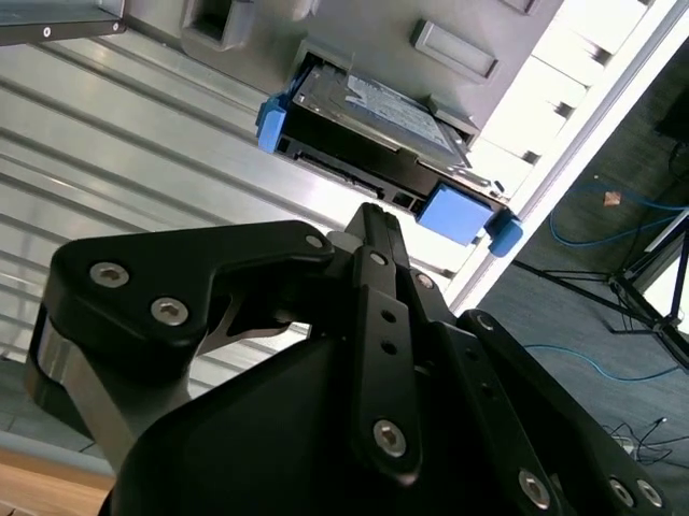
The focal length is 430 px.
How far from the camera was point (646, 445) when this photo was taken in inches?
67.64

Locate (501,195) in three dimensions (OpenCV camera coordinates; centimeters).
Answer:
(6.8, -2.6, 18.4)

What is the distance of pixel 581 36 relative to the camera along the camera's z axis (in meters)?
0.283

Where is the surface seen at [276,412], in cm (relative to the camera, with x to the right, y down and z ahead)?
(-1.1, 2.5, 6.7)

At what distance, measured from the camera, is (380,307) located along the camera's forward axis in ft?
0.309

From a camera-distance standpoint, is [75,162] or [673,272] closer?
[75,162]

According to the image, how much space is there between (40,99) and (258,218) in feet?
0.599

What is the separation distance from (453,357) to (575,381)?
5.687ft

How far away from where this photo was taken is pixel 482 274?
1.259 feet

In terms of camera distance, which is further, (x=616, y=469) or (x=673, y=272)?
(x=673, y=272)

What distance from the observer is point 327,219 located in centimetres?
35.8

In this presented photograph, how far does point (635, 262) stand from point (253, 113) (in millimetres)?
1242

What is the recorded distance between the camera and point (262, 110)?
6.52 inches

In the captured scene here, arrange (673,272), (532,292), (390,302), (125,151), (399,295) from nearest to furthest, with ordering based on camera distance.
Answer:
(390,302), (399,295), (125,151), (673,272), (532,292)

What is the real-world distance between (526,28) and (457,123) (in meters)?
0.079

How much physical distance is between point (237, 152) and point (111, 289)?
0.910ft

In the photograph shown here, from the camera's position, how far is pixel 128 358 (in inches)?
2.69

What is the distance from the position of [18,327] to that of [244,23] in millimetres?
380

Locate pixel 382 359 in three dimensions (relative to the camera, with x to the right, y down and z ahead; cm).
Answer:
(0.7, 1.9, 7.9)

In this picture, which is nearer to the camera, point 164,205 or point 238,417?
point 238,417

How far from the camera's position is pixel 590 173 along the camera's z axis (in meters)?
1.171

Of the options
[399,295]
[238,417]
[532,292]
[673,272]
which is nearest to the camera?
[238,417]

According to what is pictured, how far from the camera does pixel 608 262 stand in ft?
4.320
